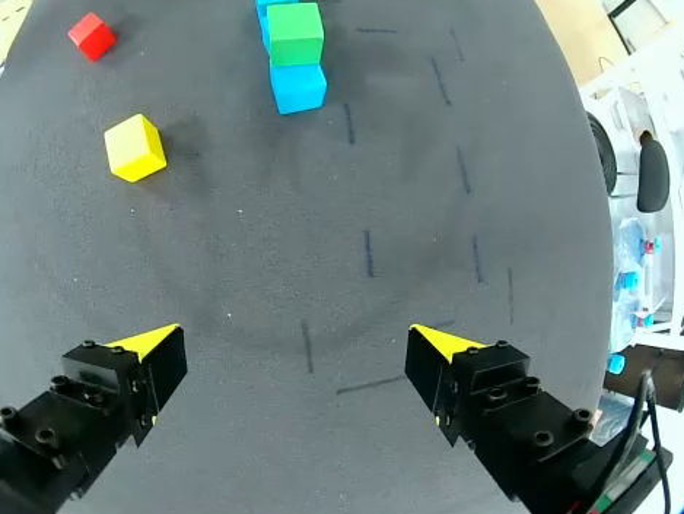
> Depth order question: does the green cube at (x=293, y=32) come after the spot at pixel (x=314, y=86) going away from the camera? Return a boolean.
false
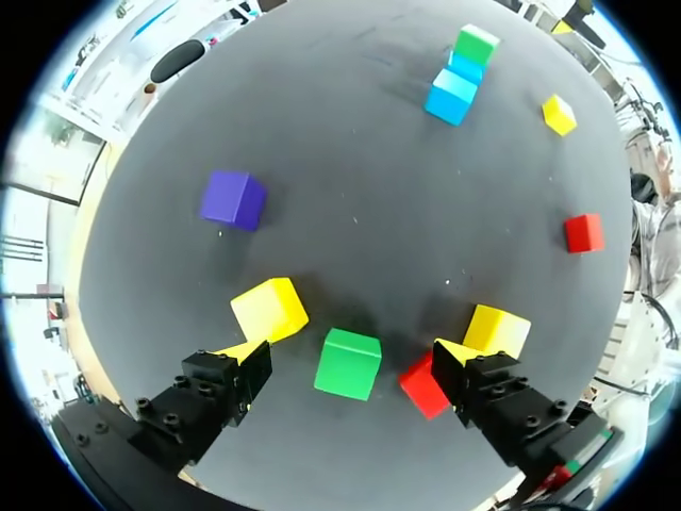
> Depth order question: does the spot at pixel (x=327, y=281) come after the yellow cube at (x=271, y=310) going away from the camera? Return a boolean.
true
